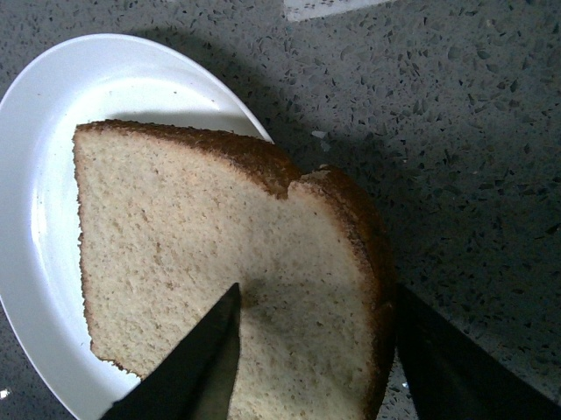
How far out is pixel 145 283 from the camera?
134 mm

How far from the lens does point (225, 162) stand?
96mm

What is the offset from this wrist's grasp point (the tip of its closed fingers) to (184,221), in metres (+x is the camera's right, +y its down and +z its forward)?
(-0.039, -0.020, 0.014)

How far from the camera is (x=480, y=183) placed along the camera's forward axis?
100 mm

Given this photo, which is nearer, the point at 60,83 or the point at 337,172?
the point at 337,172

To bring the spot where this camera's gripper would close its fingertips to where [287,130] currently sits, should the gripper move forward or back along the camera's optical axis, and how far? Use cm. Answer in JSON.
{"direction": "forward", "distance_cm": 2.1}

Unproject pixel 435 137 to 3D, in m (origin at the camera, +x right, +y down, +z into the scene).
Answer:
(0.046, -0.023, 0.103)

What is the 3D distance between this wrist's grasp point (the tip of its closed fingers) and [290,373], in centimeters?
2.4

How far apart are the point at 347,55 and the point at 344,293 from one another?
73mm

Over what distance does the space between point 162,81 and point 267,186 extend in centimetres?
7.2

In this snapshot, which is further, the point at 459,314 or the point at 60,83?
the point at 60,83

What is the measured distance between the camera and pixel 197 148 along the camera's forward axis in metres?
0.102

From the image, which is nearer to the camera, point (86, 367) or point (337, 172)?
point (337, 172)

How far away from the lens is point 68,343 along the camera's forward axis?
7.56 inches

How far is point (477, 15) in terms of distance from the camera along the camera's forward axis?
0.093 meters

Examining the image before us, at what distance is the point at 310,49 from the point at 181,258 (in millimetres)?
82

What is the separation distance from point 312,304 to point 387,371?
0.025 meters

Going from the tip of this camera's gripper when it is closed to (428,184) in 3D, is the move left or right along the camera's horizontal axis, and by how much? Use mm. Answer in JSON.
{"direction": "right", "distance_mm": 37}

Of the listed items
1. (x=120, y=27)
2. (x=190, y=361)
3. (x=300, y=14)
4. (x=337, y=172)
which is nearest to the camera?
(x=190, y=361)

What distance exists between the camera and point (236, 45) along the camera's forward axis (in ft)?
0.405

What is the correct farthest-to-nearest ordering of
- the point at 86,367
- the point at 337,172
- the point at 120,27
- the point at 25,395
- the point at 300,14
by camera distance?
the point at 25,395 > the point at 86,367 > the point at 120,27 > the point at 300,14 > the point at 337,172

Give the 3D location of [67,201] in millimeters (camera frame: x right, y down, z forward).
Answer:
(-107, -6, 174)

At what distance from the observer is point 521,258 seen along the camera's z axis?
0.100m

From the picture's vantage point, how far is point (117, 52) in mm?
124

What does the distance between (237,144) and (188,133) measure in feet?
0.071

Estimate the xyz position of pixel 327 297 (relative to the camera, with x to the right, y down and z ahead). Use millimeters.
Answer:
(12, 21, 89)
